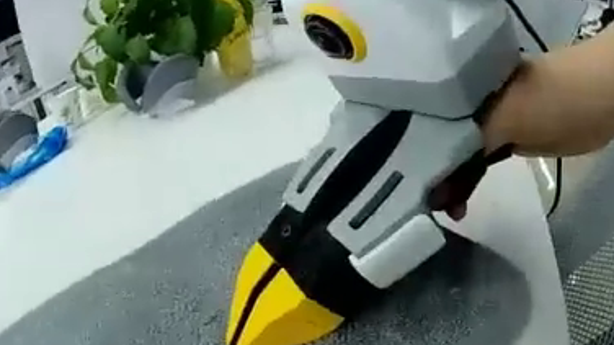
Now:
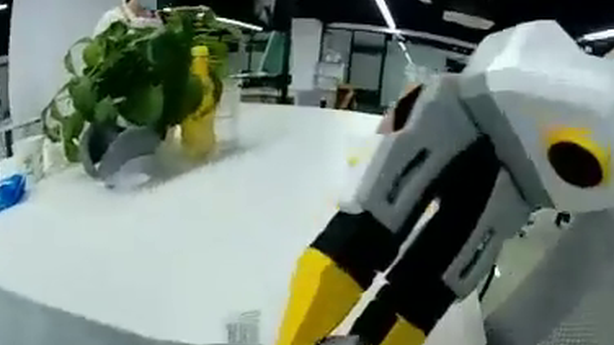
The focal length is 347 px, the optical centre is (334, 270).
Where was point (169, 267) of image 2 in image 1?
[226, 177]
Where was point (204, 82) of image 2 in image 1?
[233, 6]
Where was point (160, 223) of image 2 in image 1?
[211, 140]
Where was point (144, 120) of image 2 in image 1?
[179, 48]
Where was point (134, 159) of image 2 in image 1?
[175, 87]
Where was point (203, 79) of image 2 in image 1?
[231, 3]
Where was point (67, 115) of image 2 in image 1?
[98, 61]
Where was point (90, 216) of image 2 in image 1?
[137, 148]
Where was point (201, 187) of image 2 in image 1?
[247, 103]
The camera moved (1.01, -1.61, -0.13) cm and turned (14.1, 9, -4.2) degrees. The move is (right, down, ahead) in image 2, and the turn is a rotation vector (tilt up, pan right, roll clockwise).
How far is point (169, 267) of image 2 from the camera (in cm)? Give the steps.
Same point in image 1: (226, 177)
Lens distortion: too large to triangulate
Depth ≈ 27.3 cm
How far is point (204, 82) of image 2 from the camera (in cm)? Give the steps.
Same point in image 1: (233, 6)
Lens distortion: too large to triangulate
Depth ≈ 51.3 cm
